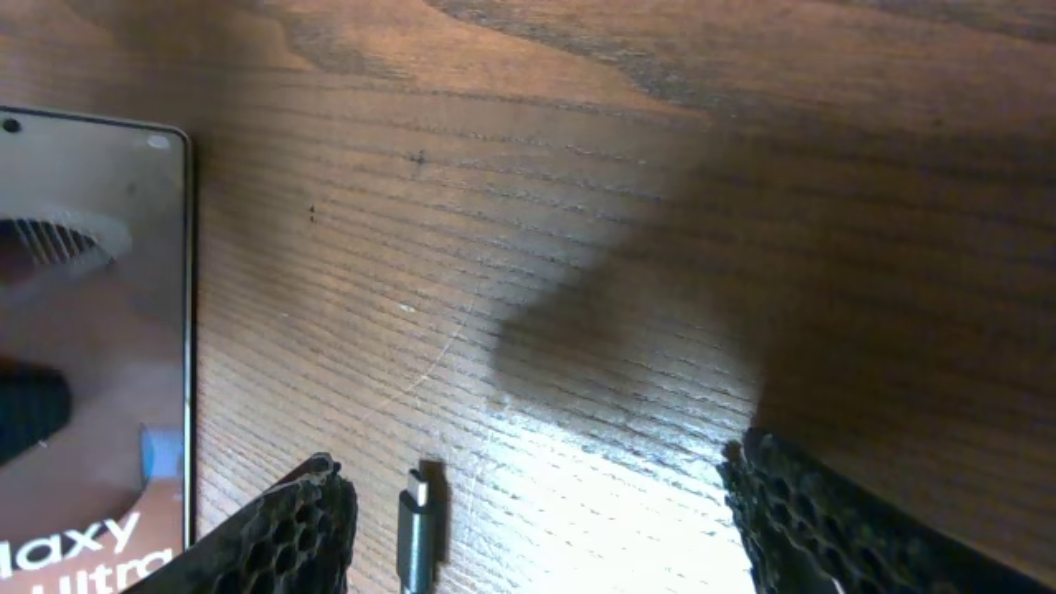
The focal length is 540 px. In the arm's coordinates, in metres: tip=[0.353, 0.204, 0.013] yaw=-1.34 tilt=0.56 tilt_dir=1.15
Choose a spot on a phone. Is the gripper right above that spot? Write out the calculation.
Phone: at (96, 180)
Going straight down, the gripper lands at: (571, 446)
Offset right in the image ≈ -0.131 m
Offset up in the image ≈ 0.060 m
Image right, in the arm's axes = (cos(yaw), sin(yaw)) = (cos(-1.34), sin(-1.34)) = (0.229, -0.973)
Image up, in the arm's axes = (-sin(yaw), cos(yaw)) = (0.973, 0.229)
Move = offset right × image right + offset up × image up = -0.131 × (0.229, -0.973) + 0.060 × (0.973, 0.229) = (0.028, 0.141) m
Target = tip + move = (0.353, 0.204) + (0.028, 0.141) = (0.381, 0.345) m
Distance to move = √(0.028² + 0.141²) = 0.144 m
Lined up (within 0.02 m)? 0.144 ≥ 0.02, so no
